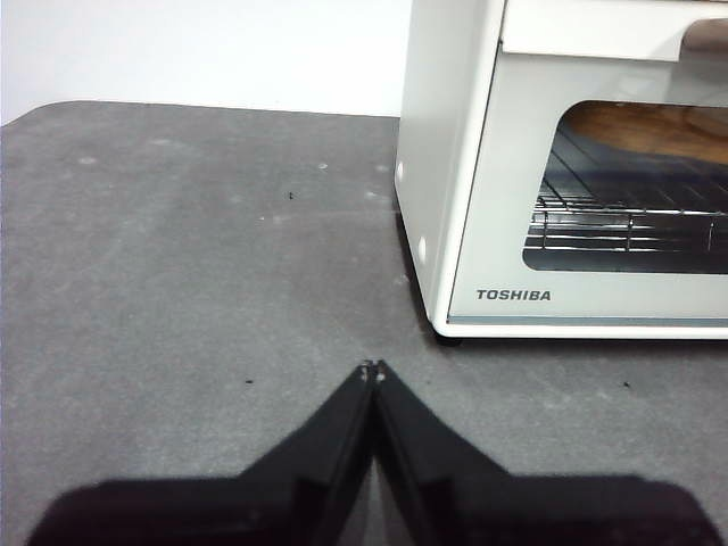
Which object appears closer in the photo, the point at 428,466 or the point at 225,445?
the point at 428,466

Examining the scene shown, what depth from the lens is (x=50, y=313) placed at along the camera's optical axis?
32.2cm

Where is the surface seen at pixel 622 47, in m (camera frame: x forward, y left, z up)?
(0.207, -0.100, 0.090)

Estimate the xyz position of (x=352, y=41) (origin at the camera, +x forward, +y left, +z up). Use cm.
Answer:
(68.0, 2.7, 30.5)

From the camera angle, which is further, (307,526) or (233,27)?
(233,27)

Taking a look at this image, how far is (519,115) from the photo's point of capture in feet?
0.730

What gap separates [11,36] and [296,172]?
0.441 m

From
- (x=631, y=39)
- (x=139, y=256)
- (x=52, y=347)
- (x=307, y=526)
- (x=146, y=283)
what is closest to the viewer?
(x=307, y=526)

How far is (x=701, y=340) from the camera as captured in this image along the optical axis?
34.0 centimetres

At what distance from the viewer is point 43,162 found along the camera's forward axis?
20.38 inches

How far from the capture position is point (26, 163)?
51.5 centimetres

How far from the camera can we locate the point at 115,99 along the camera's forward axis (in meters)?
0.703

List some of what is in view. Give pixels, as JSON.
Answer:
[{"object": "corn", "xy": [661, 132]}, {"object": "rack", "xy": [627, 222]}]

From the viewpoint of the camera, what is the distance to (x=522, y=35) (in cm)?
20.2

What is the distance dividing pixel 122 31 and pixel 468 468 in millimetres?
745

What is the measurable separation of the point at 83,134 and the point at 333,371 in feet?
1.572

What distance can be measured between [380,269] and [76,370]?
0.672ft

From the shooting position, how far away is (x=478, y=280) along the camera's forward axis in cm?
27.3
